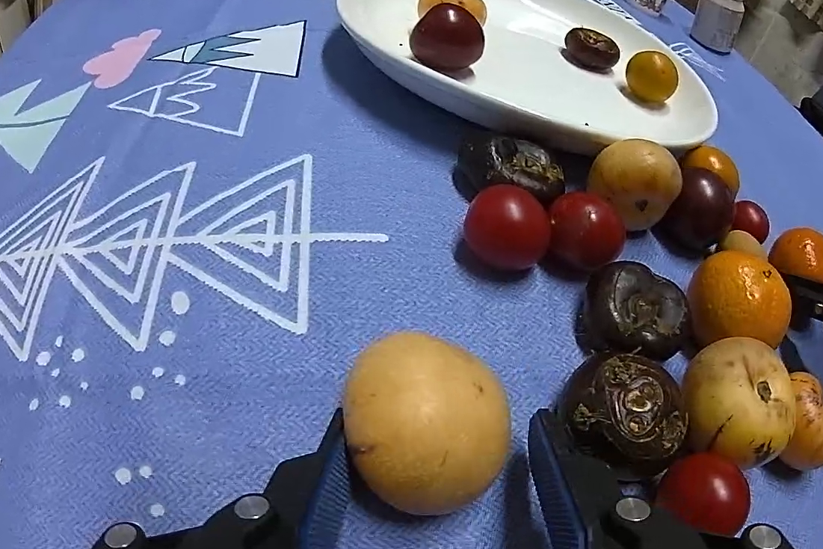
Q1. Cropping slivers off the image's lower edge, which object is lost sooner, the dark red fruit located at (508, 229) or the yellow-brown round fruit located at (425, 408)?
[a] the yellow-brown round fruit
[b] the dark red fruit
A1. [a]

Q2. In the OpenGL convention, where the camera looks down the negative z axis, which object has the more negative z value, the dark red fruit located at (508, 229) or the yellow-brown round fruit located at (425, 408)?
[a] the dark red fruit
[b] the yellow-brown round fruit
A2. [a]

